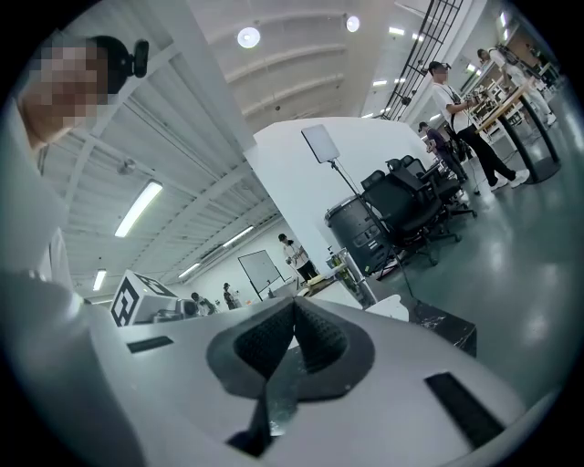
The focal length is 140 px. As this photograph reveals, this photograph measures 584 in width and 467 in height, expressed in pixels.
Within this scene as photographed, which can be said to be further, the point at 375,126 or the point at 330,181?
the point at 375,126

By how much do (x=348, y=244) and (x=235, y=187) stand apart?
240.6 cm

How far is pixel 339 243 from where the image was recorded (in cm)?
175.4

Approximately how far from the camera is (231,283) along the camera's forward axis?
372.1 centimetres

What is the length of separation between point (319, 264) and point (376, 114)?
350.92 inches

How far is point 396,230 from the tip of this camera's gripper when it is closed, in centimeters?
146.4

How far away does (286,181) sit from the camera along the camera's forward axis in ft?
5.581

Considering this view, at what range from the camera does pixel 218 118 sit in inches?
50.94

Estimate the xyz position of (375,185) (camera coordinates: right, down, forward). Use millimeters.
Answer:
(1093, -593, 1623)

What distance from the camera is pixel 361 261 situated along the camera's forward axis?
5.072 feet

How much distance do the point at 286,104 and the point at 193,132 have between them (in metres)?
5.060

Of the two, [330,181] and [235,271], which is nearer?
[330,181]

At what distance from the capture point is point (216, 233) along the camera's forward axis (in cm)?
391.6

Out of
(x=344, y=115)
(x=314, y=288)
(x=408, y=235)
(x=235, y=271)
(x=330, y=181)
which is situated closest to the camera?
(x=314, y=288)

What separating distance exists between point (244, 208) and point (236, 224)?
2.009ft

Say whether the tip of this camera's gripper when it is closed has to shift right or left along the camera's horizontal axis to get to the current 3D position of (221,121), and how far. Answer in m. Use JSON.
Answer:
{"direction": "left", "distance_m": 0.891}

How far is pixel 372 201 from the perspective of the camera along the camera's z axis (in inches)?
63.31

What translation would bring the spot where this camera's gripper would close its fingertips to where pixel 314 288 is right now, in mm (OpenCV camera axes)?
(160, 364, 826)

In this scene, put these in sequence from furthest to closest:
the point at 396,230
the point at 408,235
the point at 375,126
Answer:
the point at 375,126 → the point at 408,235 → the point at 396,230

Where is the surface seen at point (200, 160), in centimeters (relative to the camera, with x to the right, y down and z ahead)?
(-135.1, -102.6, 166.5)

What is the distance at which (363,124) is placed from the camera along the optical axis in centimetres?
251.4

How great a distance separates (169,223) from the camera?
7.523ft

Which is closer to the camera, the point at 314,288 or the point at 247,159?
the point at 314,288

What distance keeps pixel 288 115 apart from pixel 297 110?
1.573 ft

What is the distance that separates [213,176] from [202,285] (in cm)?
346.5

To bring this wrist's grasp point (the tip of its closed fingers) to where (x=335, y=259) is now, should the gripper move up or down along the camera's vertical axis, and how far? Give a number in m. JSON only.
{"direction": "down", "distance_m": 0.135}

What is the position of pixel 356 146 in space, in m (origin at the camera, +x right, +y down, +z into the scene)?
(1.236, -1.638, 2.310)
